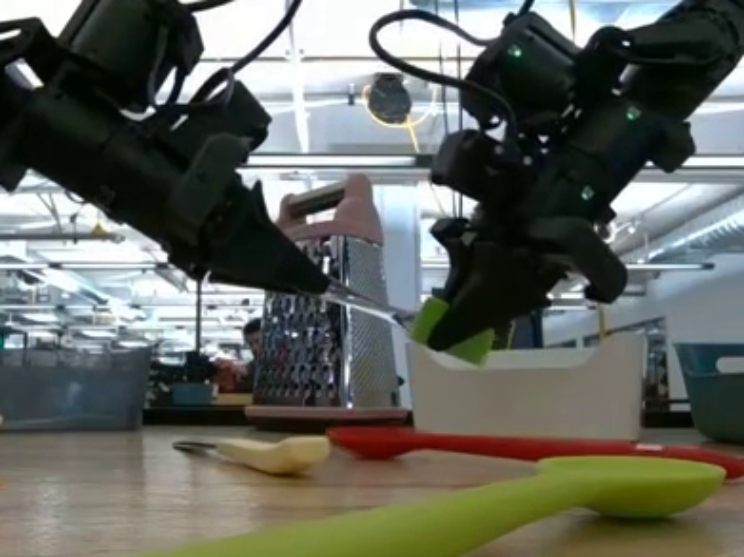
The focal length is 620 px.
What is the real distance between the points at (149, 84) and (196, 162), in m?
0.12
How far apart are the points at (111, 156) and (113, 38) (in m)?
0.07
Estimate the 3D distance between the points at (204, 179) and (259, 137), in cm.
12.6
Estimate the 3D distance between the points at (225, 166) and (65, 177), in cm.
12.5
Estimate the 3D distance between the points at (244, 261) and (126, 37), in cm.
15.0
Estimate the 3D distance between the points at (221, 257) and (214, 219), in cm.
2.3
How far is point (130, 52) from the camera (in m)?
0.37
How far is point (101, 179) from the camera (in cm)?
36.7
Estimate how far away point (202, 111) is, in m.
0.38
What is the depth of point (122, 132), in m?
0.37
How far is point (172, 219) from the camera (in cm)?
30.3
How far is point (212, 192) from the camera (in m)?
0.31
